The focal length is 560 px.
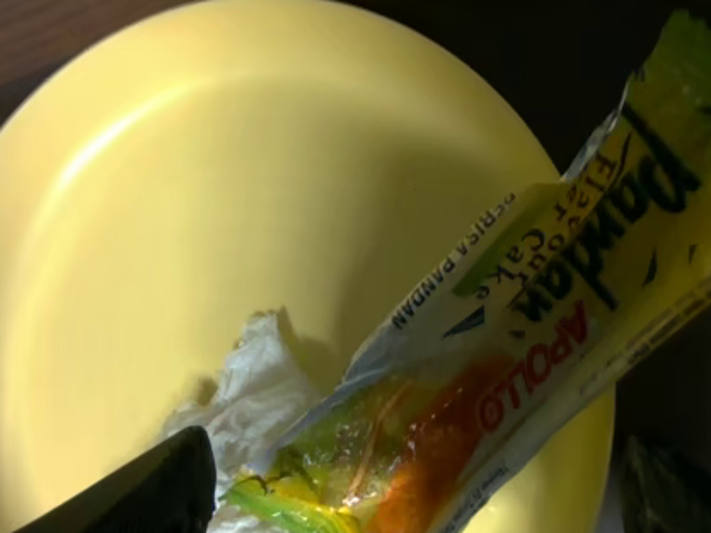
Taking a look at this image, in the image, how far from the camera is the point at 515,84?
0.468 ft

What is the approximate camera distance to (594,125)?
0.13 m

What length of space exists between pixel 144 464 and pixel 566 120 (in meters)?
0.12

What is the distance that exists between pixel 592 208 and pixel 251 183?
0.10 metres

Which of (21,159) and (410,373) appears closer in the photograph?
(410,373)

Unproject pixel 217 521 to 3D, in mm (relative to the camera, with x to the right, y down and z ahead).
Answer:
(-32, 59, 130)

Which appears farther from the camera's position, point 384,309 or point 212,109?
point 212,109

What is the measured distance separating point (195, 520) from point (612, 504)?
0.09m

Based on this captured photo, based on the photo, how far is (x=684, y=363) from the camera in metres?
0.12

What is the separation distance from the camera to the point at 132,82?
0.16 m

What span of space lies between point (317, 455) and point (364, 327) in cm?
3.9

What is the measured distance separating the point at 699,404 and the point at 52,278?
7.18 inches

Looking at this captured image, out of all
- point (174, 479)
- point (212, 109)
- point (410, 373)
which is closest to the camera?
point (174, 479)

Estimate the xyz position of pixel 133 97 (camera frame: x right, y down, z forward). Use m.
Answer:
(-0.063, -0.048, 0.165)

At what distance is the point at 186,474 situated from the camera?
0.09 meters

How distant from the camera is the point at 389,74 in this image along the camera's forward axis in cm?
14.1

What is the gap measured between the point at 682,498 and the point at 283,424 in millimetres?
98

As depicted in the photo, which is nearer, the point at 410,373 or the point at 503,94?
the point at 410,373

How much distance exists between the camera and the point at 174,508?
0.08 meters

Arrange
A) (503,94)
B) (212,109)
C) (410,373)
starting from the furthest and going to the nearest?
(212,109) > (503,94) > (410,373)

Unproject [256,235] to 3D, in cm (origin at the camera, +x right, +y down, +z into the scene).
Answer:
(-2.7, -0.9, 15.9)

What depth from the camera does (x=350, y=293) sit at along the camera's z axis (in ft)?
0.49

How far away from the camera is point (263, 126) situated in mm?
160
